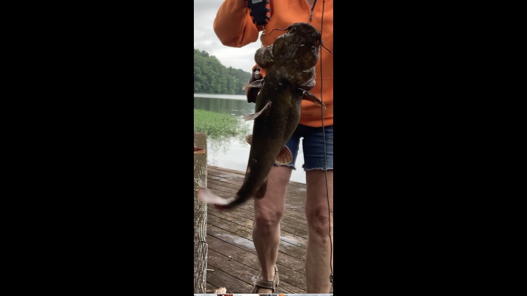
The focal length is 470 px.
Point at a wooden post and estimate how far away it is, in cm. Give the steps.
Position in the image: (199, 215)
Opposite edges: (199, 132), (200, 292)
Size in the image = √((200 - 199)² + (292 - 132)²) = 160 px
Actual size ≈ 74.3 cm
Distance = focal length · actual size / size in the image = 470 · 74.3 / 160 = 218.3 cm
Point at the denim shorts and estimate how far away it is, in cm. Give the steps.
Position in the image: (312, 147)
Opposite edges: (287, 142), (332, 151)
Size in the image = √((332 - 287)² + (151 - 142)²) = 46 px
Actual size ≈ 19.9 cm
Distance = focal length · actual size / size in the image = 470 · 19.9 / 46 = 203.3 cm
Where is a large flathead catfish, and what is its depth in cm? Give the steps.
Position in the image: (276, 108)
Opposite edges: (235, 206), (308, 24)
Size in the image = √((308 - 235)² + (206 - 24)²) = 196 px
Actual size ≈ 76.5 cm
Distance = focal length · actual size / size in the image = 470 · 76.5 / 196 = 183.4 cm
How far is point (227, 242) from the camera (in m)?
2.478
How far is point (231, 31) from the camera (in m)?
2.009
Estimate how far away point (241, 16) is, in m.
1.970
